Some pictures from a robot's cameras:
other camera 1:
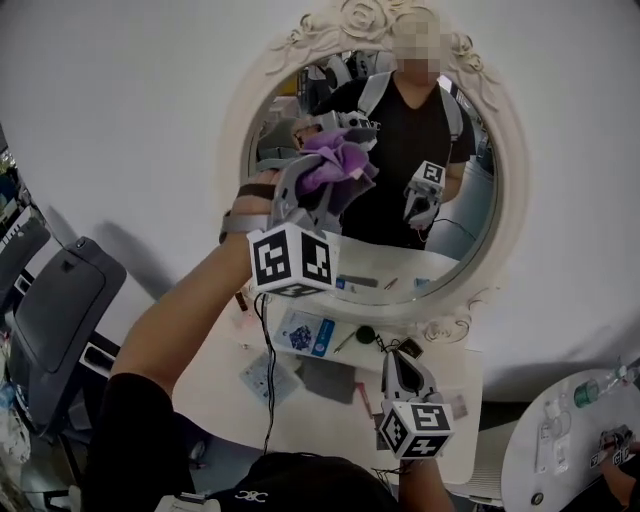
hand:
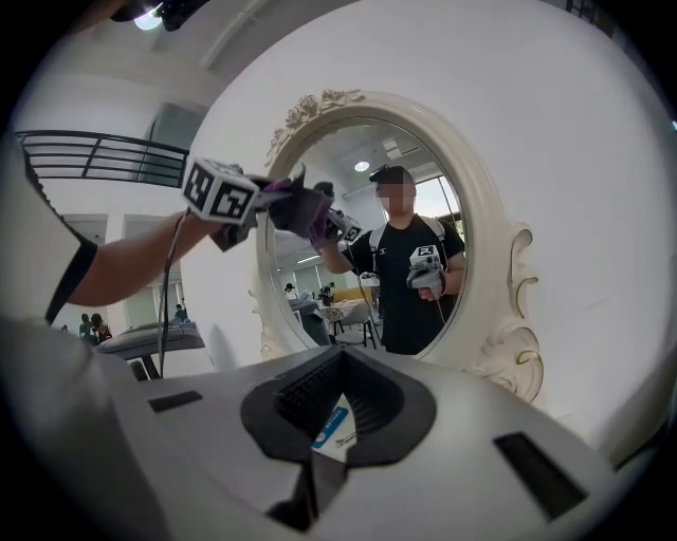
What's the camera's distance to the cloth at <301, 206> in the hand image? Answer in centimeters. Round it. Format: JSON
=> {"value_cm": 31}
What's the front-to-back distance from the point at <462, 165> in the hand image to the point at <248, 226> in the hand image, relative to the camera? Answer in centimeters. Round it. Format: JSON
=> {"value_cm": 8}
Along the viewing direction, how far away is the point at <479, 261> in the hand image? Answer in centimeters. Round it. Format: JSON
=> {"value_cm": 17}
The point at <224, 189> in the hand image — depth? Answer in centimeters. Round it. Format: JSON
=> {"value_cm": 16}
